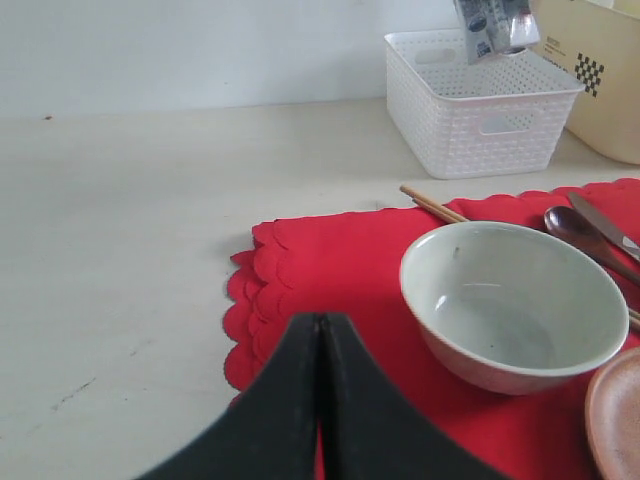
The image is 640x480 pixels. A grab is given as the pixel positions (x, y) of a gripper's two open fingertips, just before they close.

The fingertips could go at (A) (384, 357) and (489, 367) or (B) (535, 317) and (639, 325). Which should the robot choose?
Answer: B

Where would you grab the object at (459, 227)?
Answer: [[401, 380], [467, 342]]

